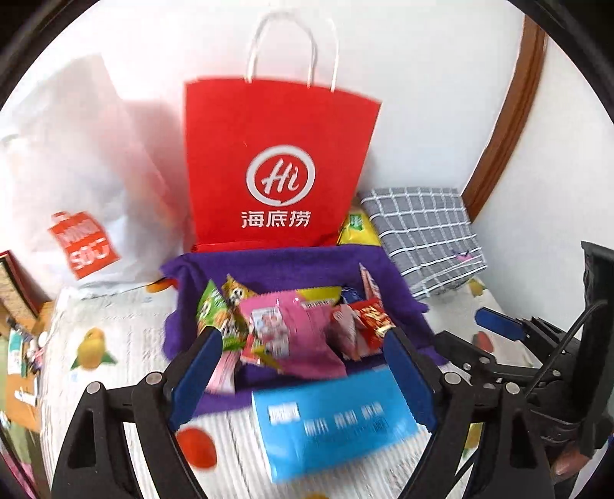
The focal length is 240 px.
**Question:** I'd like to know which is nearer the camera: the purple cloth at (292, 269) or the green packet at (215, 311).
**Answer:** green packet

**Question:** What's the distance from my viewpoint to the fruit-print tablecloth at (115, 346)? Give it in cm.
**Answer:** 22.5

**Question:** Looking at this photo, what's the depth of the pink packet at (303, 334)? Give it in cm.
**Answer:** 20.7

**Question:** Can you tell how far the red packet at (374, 319) is from the camera? Give it in cm.
**Answer:** 28.0

